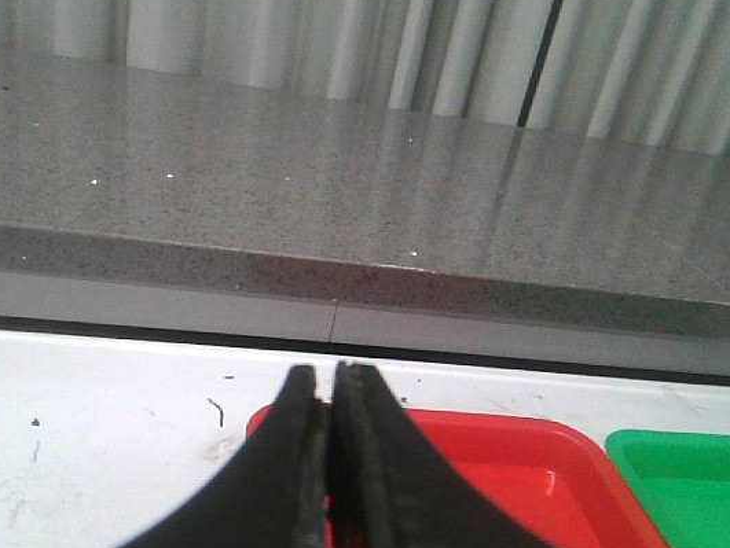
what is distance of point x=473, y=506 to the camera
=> I'd estimate 0.078 m.
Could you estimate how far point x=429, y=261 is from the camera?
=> Roughly 0.605 m from the viewpoint.
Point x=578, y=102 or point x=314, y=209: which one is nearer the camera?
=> Point x=314, y=209, I think.
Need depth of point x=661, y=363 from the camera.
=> Depth: 0.679 m.
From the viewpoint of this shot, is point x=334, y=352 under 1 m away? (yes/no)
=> Yes.
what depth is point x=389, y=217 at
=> Its depth is about 0.687 m.
